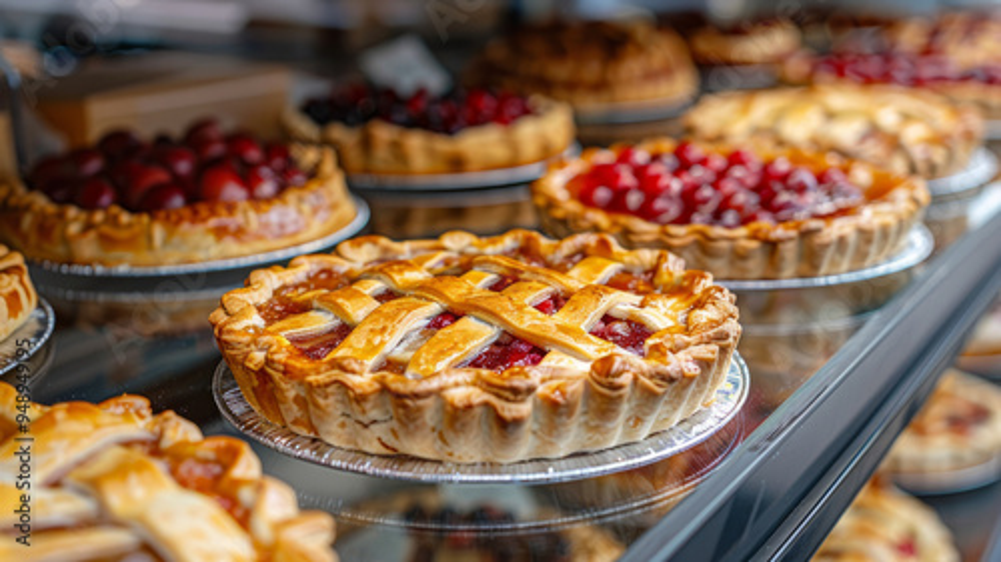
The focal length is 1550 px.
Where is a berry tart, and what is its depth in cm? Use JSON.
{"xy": [479, 347], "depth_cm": 67.8}
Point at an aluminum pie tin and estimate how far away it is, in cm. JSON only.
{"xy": [489, 471], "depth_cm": 64.1}
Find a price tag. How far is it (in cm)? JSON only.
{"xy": [405, 67], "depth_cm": 130.4}
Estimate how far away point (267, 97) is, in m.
1.219
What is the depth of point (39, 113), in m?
1.049
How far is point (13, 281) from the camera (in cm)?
74.3
